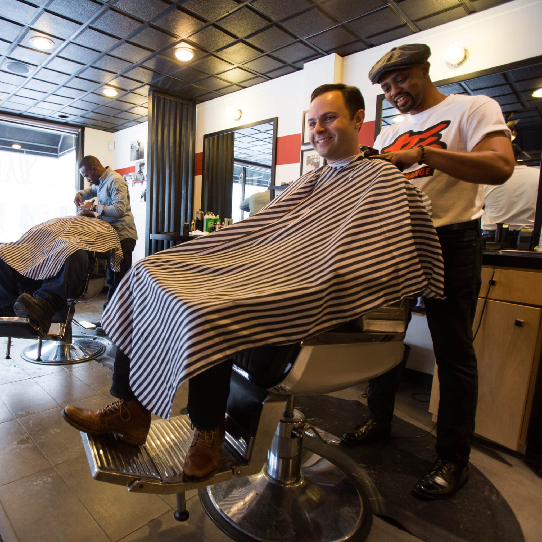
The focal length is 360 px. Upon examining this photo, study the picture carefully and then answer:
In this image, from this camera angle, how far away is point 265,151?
5.90 metres

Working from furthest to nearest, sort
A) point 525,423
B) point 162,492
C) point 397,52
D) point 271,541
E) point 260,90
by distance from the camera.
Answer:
point 260,90 > point 525,423 > point 397,52 > point 271,541 > point 162,492

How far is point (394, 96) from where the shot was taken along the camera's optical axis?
147 centimetres

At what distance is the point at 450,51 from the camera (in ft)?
8.64

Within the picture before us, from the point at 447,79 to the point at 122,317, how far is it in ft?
9.44

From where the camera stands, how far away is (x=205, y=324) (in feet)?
2.50

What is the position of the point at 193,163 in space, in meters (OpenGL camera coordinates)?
(-1.04, 1.44, -4.86)

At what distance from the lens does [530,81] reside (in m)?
2.36

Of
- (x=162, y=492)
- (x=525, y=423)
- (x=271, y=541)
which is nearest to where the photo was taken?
(x=162, y=492)

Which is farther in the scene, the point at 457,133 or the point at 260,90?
the point at 260,90

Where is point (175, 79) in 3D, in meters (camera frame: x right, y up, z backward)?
(-1.09, 2.18, -4.14)

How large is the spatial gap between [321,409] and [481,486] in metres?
0.83

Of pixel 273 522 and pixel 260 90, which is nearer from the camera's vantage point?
pixel 273 522

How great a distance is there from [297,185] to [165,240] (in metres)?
3.52

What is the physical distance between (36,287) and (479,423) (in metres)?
2.71

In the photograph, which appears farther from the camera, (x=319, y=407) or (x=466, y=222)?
(x=319, y=407)

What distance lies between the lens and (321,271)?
38.0 inches

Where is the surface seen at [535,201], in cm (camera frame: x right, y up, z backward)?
(165, 44, -227)

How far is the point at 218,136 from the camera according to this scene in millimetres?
4809

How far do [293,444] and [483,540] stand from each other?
0.68 meters

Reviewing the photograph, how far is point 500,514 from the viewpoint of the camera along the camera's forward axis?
4.26ft

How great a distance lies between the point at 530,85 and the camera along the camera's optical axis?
2361 millimetres

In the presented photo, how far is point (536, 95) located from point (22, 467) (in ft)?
11.2
